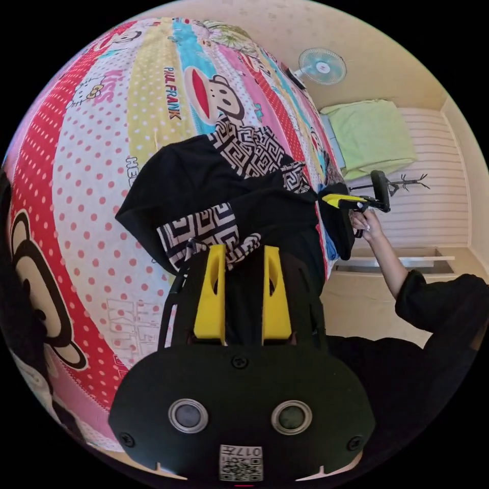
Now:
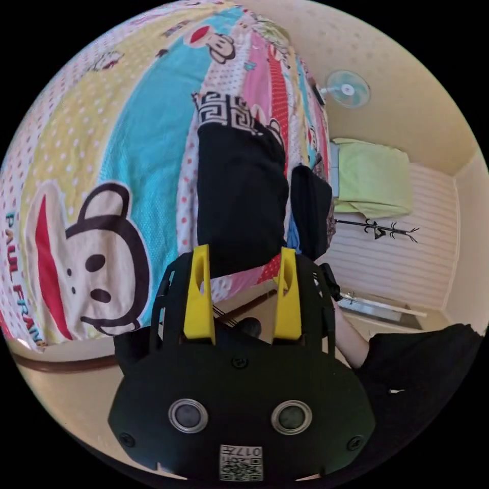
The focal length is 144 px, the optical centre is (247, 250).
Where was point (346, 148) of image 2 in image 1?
[335, 116]
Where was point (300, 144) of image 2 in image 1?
[314, 163]
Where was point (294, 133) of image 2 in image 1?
[307, 159]
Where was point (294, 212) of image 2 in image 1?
[327, 230]
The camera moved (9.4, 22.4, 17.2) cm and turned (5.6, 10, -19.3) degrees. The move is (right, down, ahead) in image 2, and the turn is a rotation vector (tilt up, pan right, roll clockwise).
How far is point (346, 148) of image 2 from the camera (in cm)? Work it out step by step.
Match in image 1: (335, 116)
Lens distortion: too large to triangulate
Depth by eye ≈ 153.5 cm
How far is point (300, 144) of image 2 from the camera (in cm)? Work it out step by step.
Match in image 1: (314, 163)
Lens distortion: too large to triangulate
Depth by eye ≈ 51.6 cm
